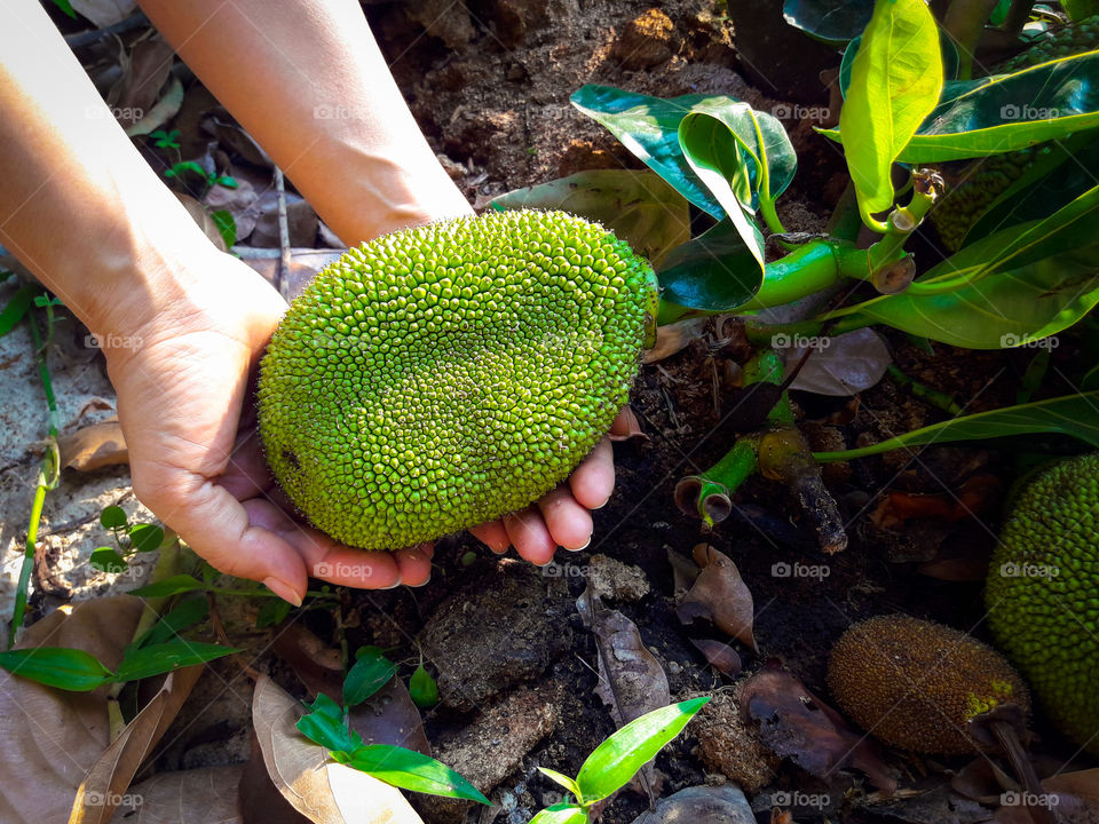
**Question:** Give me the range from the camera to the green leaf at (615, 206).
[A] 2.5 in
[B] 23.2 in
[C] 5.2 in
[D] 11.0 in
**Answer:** B

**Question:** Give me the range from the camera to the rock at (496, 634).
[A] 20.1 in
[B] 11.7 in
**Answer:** A

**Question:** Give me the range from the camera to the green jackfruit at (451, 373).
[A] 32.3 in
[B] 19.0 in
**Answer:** B

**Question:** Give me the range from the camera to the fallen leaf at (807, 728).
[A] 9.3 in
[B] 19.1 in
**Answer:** B

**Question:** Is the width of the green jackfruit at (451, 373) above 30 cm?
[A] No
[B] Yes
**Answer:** A

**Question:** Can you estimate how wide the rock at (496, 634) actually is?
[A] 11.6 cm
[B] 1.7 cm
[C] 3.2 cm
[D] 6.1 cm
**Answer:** D

